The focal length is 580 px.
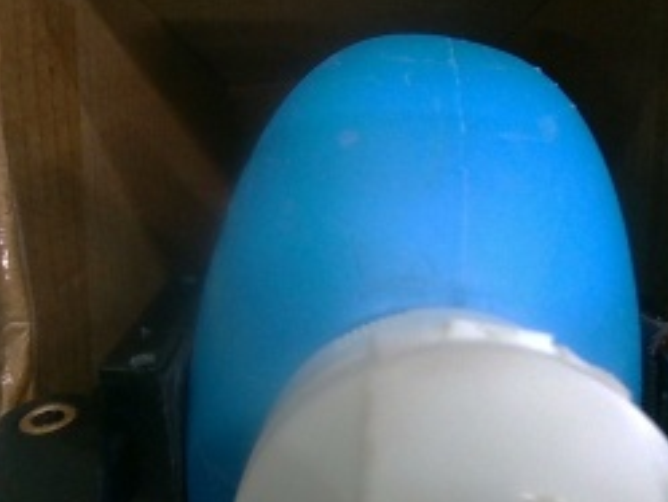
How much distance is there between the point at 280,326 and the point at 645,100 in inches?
2.42

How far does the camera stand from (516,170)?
73 mm

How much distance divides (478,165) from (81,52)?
59mm

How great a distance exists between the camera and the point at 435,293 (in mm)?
68

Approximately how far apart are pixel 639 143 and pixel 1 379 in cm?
9.1

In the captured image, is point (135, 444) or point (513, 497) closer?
point (513, 497)

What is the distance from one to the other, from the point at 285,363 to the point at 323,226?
17mm

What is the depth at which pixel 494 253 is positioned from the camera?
70 millimetres

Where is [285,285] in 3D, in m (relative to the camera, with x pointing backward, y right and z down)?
(-0.071, -0.006, 0.004)

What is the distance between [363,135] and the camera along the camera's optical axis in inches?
2.93

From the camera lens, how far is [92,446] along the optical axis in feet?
0.21

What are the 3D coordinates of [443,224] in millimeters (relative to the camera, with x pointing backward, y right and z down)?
(-70, 13, -3)

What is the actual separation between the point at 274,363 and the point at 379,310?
14 mm

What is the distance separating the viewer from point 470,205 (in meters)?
0.07

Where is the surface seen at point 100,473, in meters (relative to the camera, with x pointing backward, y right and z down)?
(-0.061, -0.025, 0.024)

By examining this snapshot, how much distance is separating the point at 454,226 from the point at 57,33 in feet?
0.21

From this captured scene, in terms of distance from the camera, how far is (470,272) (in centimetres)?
6.9

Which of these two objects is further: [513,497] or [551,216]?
[551,216]

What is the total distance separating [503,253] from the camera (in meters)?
0.07

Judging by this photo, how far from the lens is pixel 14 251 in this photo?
6.6 cm
